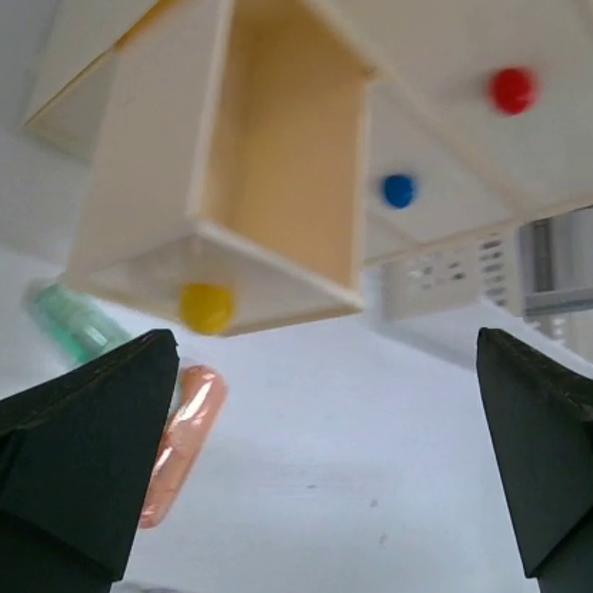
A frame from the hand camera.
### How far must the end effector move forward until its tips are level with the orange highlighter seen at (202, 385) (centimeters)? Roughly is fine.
6 cm.

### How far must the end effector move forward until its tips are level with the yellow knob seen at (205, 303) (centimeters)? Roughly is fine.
3 cm.

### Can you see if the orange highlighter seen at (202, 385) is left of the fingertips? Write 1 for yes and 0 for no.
1

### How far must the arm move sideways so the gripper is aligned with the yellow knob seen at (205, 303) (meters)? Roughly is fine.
Left 0.04 m.

